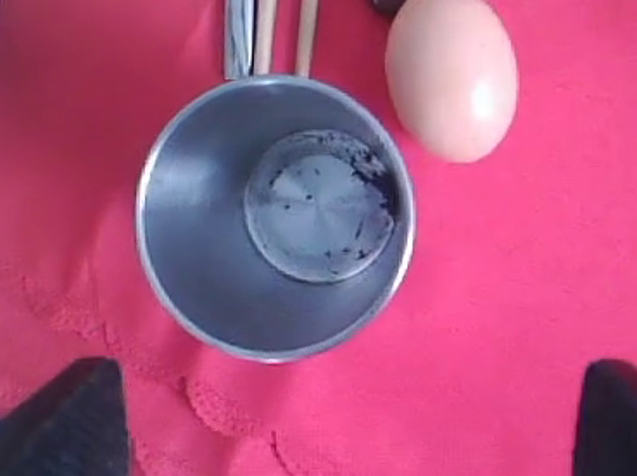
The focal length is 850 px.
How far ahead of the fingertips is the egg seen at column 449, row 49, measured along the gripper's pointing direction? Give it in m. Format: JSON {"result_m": 0.162}
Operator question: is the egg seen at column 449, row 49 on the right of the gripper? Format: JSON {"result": true}
